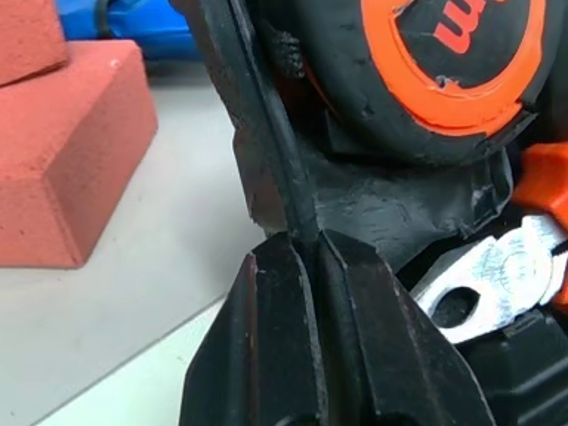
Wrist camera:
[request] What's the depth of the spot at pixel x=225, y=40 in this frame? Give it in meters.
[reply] 0.084
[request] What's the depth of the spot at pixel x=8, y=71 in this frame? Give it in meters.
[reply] 0.217
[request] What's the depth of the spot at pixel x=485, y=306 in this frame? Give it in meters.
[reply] 0.114
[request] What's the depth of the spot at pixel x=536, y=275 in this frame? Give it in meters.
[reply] 0.118
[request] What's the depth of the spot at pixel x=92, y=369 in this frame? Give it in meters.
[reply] 0.176
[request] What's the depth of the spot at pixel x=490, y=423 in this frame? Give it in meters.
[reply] 0.062
